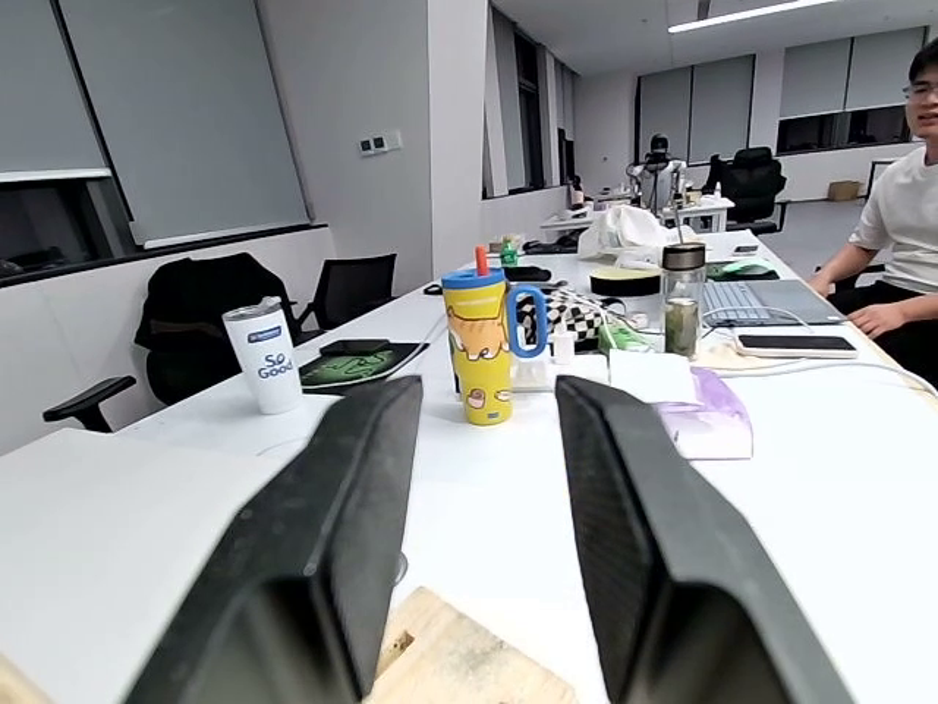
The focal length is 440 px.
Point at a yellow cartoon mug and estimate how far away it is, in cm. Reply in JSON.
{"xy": [479, 301], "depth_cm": 54.9}
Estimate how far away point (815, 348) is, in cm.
70.0
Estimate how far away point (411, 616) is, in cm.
31.7
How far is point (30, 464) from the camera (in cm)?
66.9
